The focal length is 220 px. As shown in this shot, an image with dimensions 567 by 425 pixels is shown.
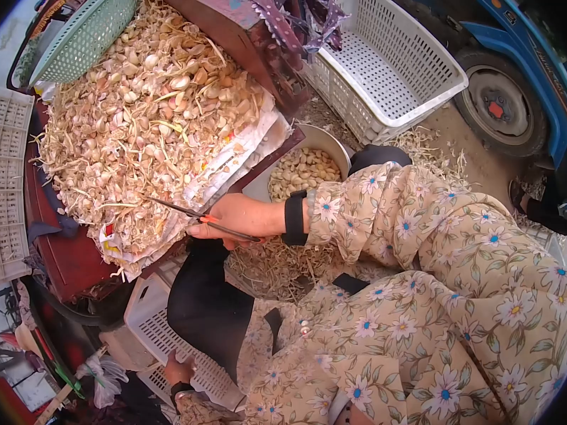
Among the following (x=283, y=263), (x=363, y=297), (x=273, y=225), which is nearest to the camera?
(x=363, y=297)

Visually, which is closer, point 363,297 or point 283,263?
point 363,297

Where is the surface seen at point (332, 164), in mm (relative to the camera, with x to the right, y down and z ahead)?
(141, -138, 601)

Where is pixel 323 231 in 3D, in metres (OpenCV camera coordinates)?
(0.046, 0.022, 0.248)

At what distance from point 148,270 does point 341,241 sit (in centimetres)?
45.1

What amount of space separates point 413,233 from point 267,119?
249 mm

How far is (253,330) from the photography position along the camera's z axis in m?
0.375

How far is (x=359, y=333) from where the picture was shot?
0.181m

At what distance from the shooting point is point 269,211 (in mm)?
265

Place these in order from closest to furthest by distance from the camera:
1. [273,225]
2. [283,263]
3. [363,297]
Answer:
[363,297], [273,225], [283,263]

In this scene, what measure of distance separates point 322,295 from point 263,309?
0.478 ft

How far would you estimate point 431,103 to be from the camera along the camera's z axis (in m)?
0.394

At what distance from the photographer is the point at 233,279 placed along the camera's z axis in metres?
0.767

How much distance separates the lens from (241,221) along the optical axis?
266 millimetres

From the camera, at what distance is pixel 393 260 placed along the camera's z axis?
25.0cm

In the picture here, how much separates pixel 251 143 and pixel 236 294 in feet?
1.096

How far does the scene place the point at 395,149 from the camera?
0.282 metres

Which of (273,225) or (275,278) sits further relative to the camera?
(275,278)

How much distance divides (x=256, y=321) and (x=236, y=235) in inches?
8.60

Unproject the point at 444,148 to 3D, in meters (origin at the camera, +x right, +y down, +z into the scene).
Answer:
(0.643, -0.255, 0.667)

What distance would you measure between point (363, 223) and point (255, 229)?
0.127 meters

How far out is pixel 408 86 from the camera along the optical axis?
661 mm
